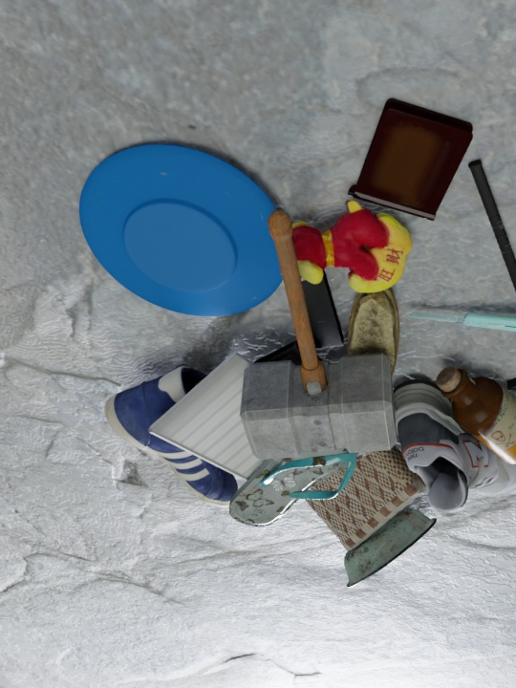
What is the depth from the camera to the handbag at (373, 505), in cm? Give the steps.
Opposite edges: (320, 518), (402, 456)
Actual size parallel to the image plane ≈ 13.6 cm
Size in the image = √((402 - 320)² + (518 - 456)²) = 103 px
Focal length ≈ 880 px
Distance from the camera = focal length × actual size / size in the image = 880 × 13.6 / 103 = 116.2 cm
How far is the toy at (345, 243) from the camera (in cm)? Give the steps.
Opposite edges: (292, 244), (412, 244)
Actual size parallel to the image plane ≈ 12.1 cm
Size in the image = 412 - 292 = 120 px
Distance from the camera = focal length × actual size / size in the image = 880 × 12.1 / 120 = 88.7 cm
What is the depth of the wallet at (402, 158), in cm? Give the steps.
Opposite edges: (433, 110), (392, 209)
Actual size parallel to the image plane ≈ 10.3 cm
Size in the image = √((433 - 392)² + (209 - 110)²) = 107 px
Distance from the camera = focal length × actual size / size in the image = 880 × 10.3 / 107 = 84.7 cm
